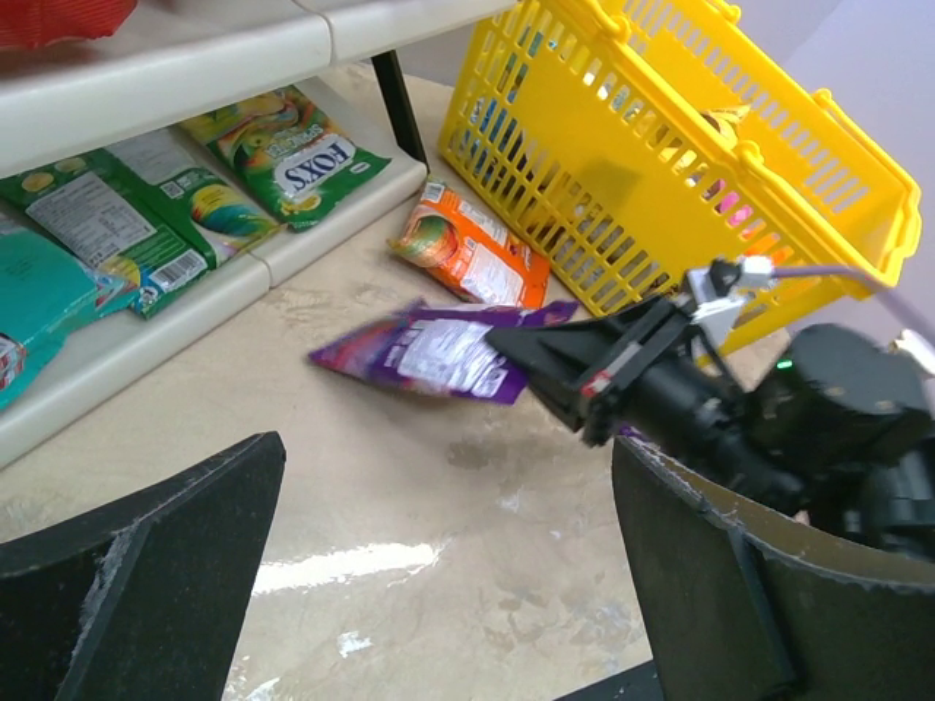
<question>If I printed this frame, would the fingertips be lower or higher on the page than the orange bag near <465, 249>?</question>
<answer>lower</answer>
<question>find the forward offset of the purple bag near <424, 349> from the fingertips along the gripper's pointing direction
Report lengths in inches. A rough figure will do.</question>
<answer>8</answer>
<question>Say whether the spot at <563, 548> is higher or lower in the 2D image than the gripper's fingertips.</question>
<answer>lower</answer>
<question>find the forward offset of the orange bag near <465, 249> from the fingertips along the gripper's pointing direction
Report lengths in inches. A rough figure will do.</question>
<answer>14</answer>
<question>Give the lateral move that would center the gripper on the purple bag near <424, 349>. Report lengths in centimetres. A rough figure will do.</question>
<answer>3 left</answer>
